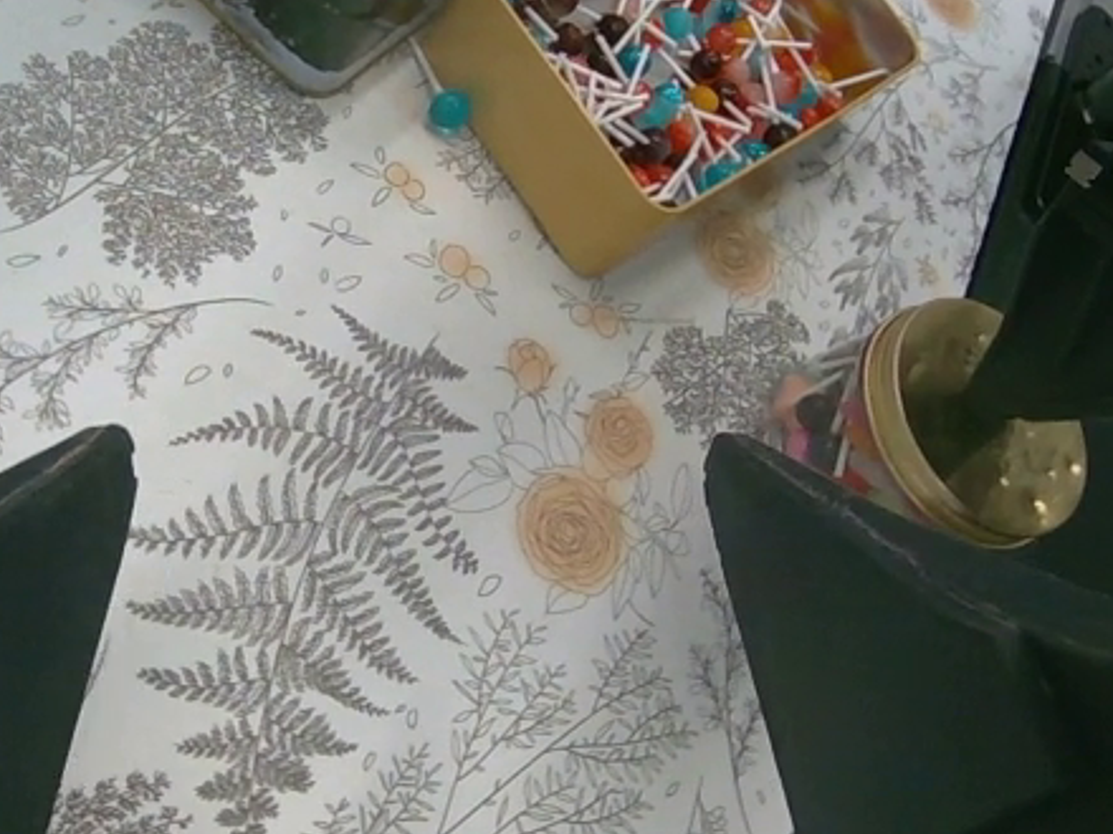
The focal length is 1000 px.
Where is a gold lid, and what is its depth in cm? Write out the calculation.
Location: (1000, 483)
Edge pixels: (892, 318), (1045, 533)
Size in the image = √((1045 - 892)² + (533 - 318)²) = 264 px
Physical size ≈ 8.2 cm
Distance from the camera = focal length × physical size / size in the image = 1000 × 8.2 / 264 = 31.1 cm
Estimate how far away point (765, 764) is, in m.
0.32
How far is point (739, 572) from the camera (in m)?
0.14
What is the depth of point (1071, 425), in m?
0.33
